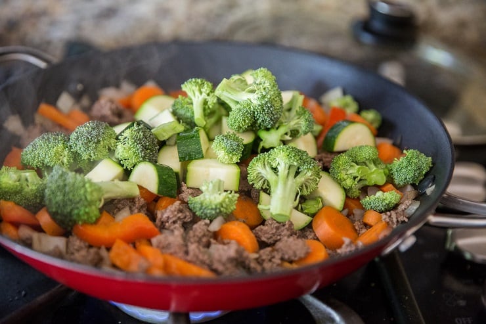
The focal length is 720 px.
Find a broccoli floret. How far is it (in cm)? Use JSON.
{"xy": [81, 196], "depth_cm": 44.3}
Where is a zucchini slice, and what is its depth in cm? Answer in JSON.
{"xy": [212, 173], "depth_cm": 48.8}
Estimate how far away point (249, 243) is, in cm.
45.4
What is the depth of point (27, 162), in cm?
49.3
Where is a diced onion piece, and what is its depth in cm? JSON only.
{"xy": [48, 243], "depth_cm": 44.4}
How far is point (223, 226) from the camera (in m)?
0.46
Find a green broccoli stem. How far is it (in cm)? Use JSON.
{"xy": [284, 194], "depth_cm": 47.8}
